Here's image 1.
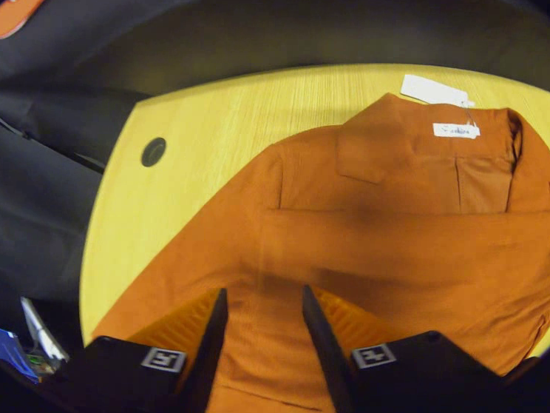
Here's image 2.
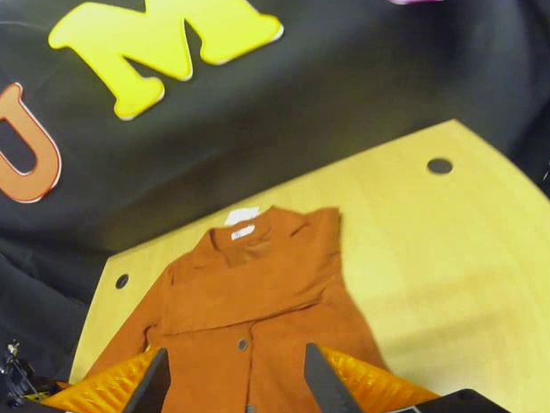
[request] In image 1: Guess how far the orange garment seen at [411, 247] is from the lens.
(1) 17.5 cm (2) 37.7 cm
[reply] (1)
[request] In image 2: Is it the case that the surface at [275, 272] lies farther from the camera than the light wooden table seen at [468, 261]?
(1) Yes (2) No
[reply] (1)
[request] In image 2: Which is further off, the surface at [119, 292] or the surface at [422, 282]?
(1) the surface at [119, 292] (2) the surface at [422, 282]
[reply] (1)
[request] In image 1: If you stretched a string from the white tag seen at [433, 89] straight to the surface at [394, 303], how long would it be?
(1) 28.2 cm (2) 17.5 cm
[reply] (1)
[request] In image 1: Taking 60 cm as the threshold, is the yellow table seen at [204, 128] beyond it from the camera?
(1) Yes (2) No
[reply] (2)
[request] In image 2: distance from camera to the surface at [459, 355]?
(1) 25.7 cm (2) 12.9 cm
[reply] (1)
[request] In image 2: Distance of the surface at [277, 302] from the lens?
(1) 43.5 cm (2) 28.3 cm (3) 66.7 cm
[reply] (1)
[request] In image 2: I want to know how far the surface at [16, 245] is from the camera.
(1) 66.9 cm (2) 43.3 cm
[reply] (1)
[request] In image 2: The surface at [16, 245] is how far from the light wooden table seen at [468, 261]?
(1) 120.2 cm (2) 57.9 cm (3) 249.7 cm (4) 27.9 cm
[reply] (1)
